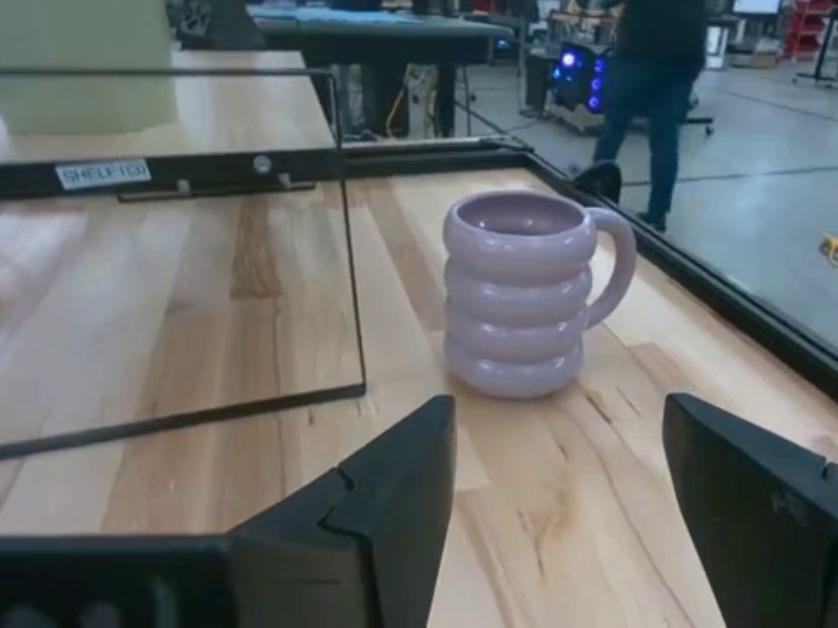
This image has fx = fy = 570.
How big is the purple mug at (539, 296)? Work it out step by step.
True size ≈ 12.1 cm
Opposite edges: (539, 194), (539, 395)
Apparent size = 395 - 194 = 201 px
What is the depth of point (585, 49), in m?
4.338
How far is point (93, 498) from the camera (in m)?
0.267
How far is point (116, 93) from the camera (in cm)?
26.4
